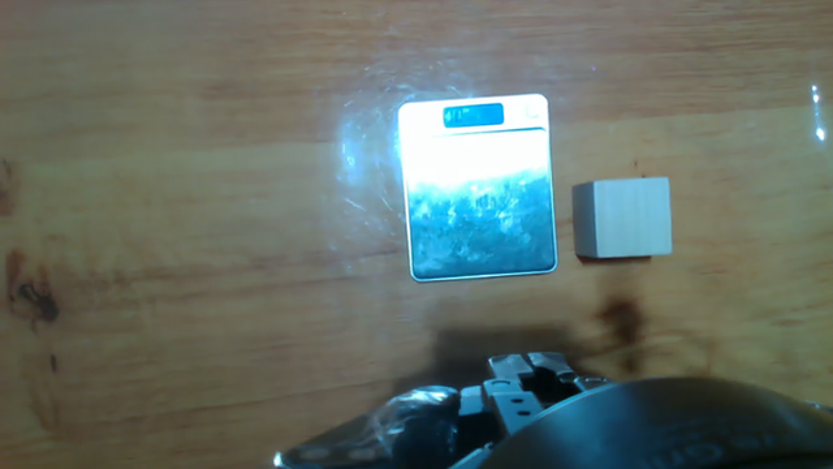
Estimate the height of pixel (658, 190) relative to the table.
Its height is 5.0 cm.

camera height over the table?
The camera is at 43.0 cm.

